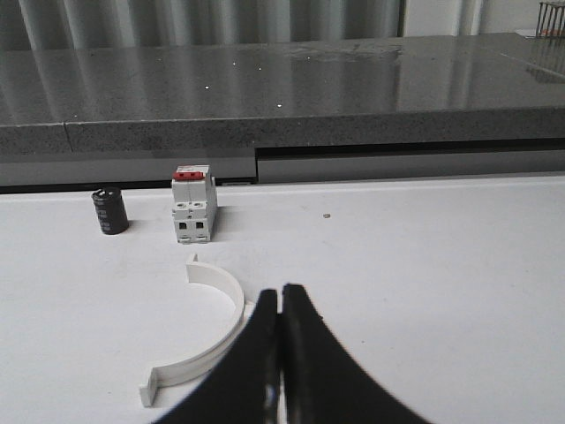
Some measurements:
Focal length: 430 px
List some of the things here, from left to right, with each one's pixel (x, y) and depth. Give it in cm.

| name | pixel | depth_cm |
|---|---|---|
| black cylinder | [109, 206] | 47.3 |
| white curved plastic part | [171, 373] | 30.7 |

